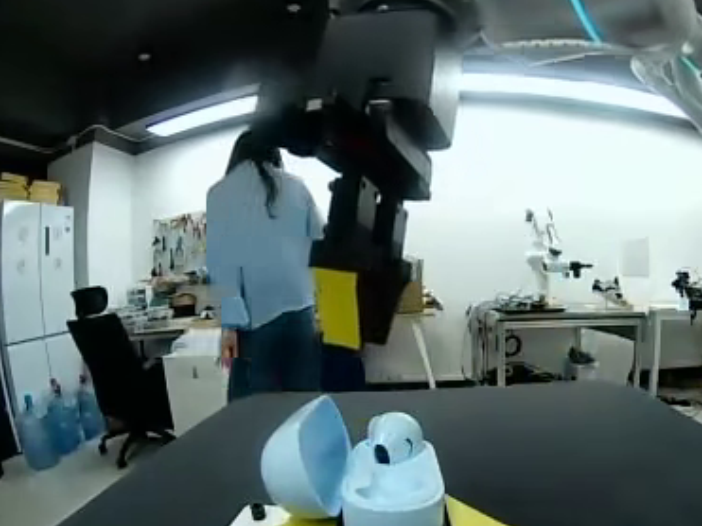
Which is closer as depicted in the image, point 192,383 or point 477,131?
point 192,383

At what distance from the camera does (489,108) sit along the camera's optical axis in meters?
3.036

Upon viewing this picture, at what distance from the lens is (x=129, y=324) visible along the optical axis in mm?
3020

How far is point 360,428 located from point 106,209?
374.4 centimetres

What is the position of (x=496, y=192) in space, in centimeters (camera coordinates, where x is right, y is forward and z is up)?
(111.0, 296.0, 59.1)

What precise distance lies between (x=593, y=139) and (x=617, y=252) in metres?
0.998

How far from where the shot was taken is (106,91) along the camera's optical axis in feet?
10.308

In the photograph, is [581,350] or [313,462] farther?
[581,350]

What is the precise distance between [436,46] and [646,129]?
12.432 feet

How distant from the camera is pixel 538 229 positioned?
102.83 inches

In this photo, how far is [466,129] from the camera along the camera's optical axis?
3.057 meters

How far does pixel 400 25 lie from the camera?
0.181m

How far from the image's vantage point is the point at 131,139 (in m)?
3.533

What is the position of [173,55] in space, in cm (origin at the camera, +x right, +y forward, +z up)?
(-163.4, 304.2, 196.1)

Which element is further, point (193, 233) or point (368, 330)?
point (193, 233)

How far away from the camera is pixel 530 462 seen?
1.070 feet

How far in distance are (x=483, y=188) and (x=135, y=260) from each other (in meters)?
3.243

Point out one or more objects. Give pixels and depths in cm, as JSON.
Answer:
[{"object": "case", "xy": [388, 517], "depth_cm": 7.3}]
